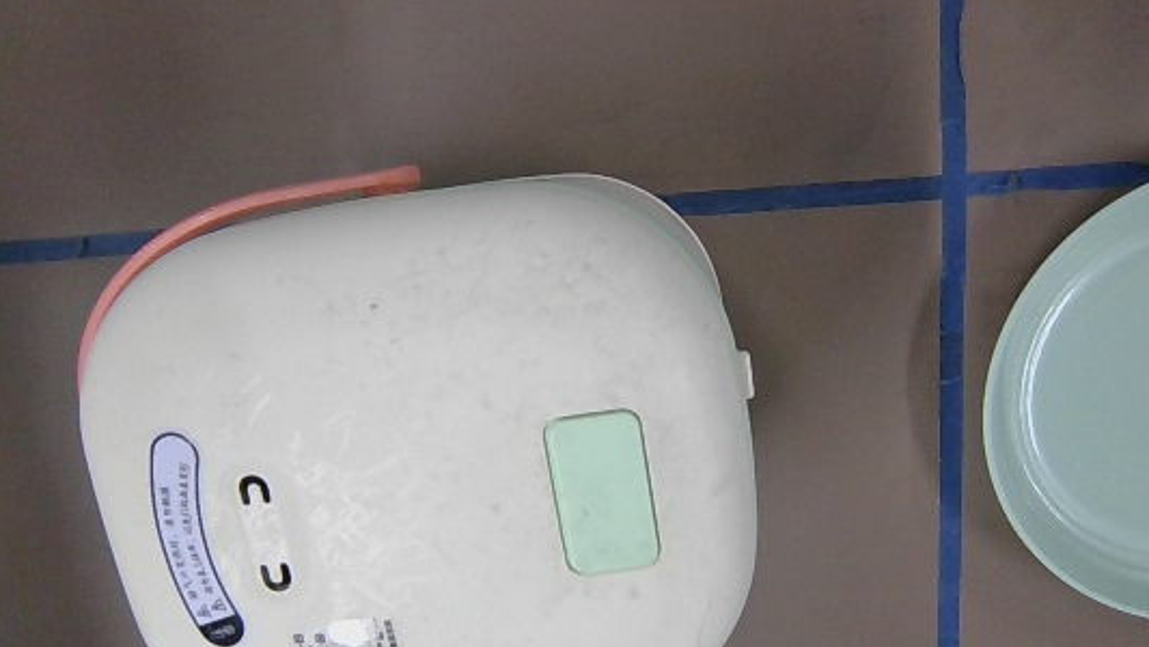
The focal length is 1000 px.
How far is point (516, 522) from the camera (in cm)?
26.9
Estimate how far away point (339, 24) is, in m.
0.42
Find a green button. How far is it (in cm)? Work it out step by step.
Location: (598, 466)
Opposite edges: (590, 415), (614, 571)
Apparent size = √((614 - 590)² + (571 - 415)²) = 158 px
Actual size ≈ 4.4 cm
Depth = focal length × actual size / apparent size = 1000 × 4.4 / 158 = 27.8 cm
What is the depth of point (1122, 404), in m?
0.43
